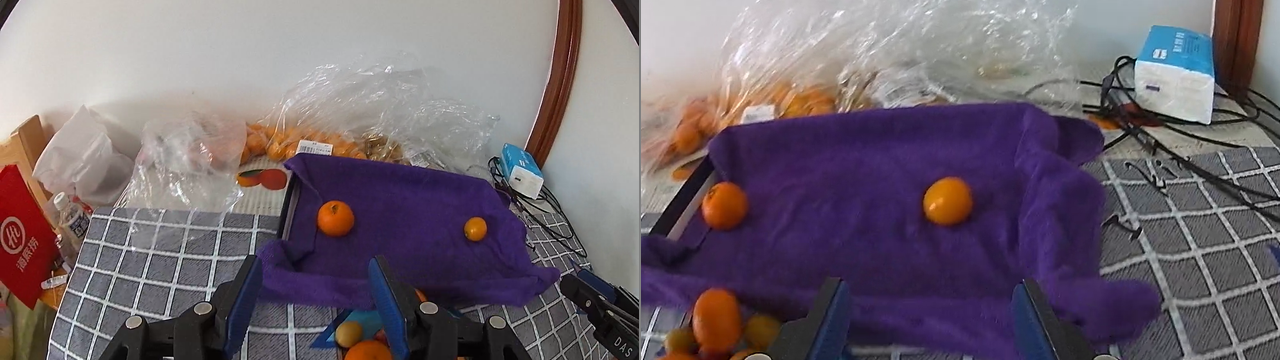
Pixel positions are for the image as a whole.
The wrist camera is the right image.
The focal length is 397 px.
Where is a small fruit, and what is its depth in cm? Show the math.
Pixel: (947, 201)
Opposite edges: (922, 202), (973, 202)
Size in pixels = 973 - 922 = 51 px
Real size: about 3.6 cm
Depth = focal length * real size / size in pixels = 397 * 3.6 / 51 = 28.0 cm
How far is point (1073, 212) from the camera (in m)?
0.246
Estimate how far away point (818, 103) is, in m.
0.430
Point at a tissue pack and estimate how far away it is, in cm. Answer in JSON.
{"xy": [1176, 73], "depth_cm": 32.7}
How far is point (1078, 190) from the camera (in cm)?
25.3
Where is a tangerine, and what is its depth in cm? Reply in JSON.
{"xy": [726, 205], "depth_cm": 30.6}
